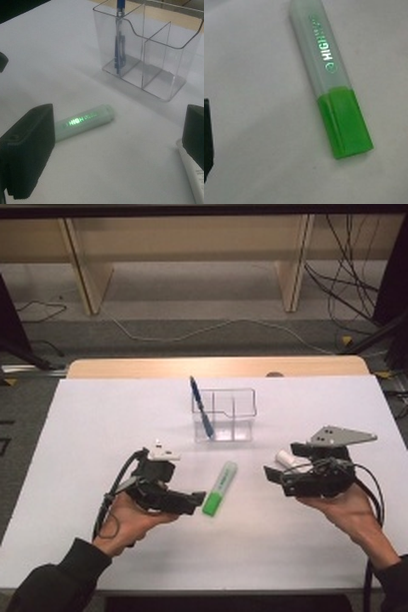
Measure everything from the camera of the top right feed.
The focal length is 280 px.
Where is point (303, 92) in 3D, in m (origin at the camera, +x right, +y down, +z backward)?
(-0.001, -0.007, -0.192)

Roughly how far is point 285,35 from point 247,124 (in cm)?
7.4

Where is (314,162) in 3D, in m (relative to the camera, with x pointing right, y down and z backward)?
(0.005, 0.037, -0.174)

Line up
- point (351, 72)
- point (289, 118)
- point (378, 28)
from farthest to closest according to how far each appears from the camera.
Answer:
point (378, 28), point (351, 72), point (289, 118)

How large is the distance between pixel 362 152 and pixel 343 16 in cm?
11.0

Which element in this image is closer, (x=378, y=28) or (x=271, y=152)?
(x=271, y=152)

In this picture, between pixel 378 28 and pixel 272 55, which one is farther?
pixel 378 28

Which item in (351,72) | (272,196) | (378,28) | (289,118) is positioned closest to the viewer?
(272,196)

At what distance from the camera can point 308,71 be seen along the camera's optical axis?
19.4 centimetres

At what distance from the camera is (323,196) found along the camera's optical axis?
0.548 ft

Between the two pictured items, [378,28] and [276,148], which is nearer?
[276,148]

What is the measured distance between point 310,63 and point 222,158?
0.083 meters

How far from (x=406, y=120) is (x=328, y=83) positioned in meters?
0.062

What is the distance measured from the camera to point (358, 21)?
0.743 ft

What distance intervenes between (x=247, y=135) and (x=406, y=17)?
163 mm

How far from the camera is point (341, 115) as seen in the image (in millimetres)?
175

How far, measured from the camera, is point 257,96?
0.185 meters

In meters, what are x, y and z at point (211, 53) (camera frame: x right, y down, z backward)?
(-0.065, -0.034, -0.191)

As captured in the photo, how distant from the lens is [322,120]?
0.186 metres

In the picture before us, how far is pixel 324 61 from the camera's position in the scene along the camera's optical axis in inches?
7.42

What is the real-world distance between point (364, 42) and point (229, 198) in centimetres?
14.6

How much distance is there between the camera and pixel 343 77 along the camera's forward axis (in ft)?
0.609

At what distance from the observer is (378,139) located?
18.8cm
